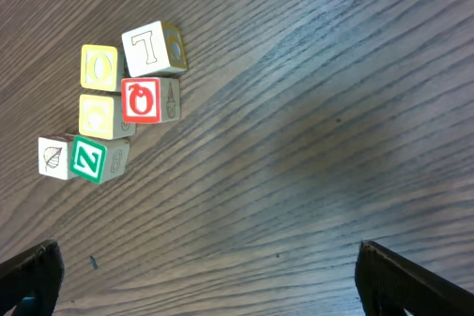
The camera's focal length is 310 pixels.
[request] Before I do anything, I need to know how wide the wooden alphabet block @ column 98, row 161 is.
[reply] ~39 millimeters
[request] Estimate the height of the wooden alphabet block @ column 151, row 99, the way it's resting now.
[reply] ~31 millimeters
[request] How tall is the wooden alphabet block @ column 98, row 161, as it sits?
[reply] ~31 millimeters
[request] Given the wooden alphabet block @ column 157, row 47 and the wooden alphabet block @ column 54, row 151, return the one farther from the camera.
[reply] the wooden alphabet block @ column 54, row 151
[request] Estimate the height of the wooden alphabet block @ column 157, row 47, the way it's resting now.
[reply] ~30 millimeters
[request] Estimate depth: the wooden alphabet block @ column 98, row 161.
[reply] ~221 millimeters
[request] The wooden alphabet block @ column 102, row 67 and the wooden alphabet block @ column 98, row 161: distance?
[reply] ~67 millimeters
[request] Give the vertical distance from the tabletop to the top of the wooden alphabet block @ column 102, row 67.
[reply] ~31 millimeters
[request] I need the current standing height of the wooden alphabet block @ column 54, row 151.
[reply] ~31 millimeters
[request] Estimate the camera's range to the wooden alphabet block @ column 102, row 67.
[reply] ~207 millimeters
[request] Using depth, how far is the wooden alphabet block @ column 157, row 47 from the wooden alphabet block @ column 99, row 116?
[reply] ~65 millimeters
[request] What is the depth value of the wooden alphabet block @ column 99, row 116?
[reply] ~214 millimeters
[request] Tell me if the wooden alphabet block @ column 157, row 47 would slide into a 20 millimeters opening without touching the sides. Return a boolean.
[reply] false
